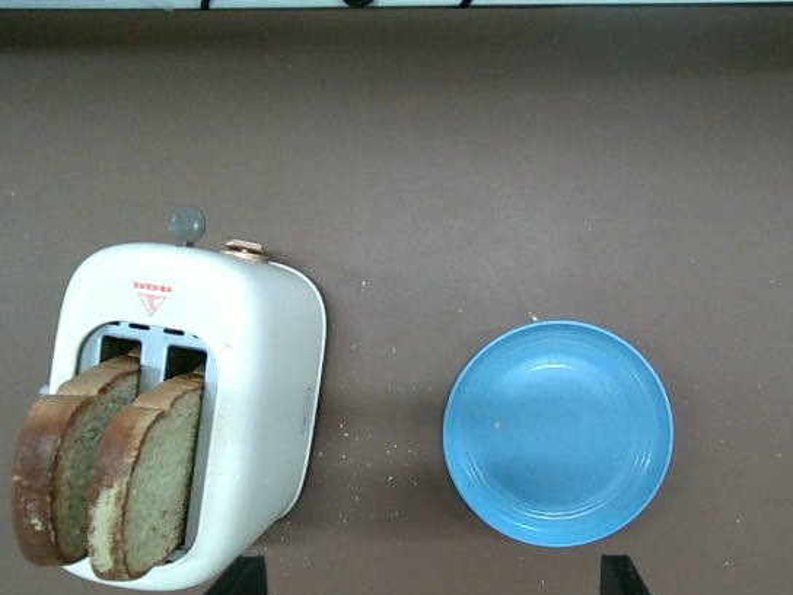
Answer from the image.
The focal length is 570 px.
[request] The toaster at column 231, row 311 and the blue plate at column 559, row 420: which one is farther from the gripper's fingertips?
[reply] The blue plate
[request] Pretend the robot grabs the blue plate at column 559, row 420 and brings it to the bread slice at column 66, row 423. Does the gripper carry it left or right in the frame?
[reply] Left
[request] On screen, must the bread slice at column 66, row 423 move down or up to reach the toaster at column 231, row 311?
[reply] Up
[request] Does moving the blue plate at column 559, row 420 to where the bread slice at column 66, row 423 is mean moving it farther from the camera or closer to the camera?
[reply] Closer
